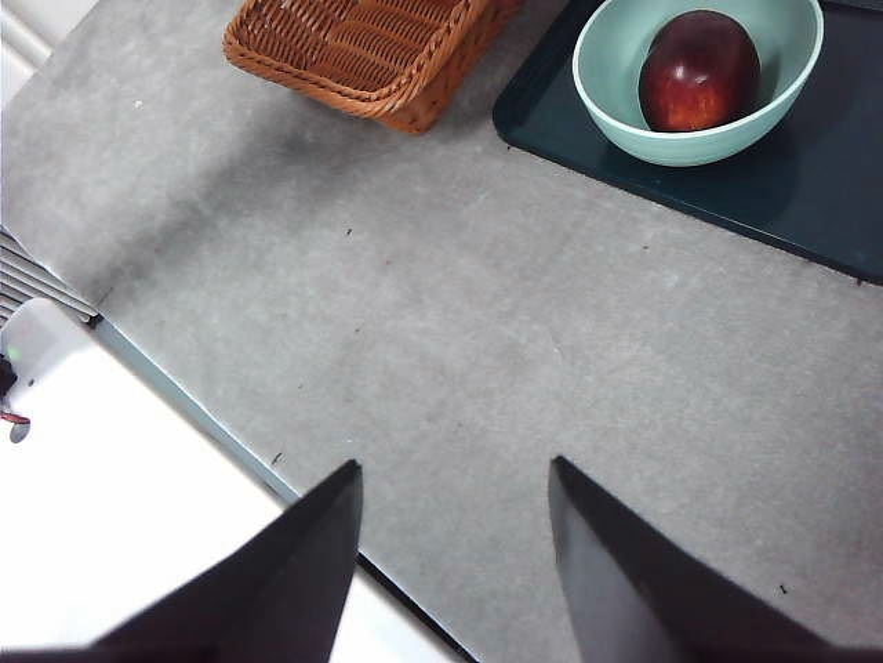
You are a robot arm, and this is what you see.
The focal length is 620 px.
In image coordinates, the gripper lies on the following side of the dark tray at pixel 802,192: left.
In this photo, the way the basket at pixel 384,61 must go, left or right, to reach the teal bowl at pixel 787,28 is right.
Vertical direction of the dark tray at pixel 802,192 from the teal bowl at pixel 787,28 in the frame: down
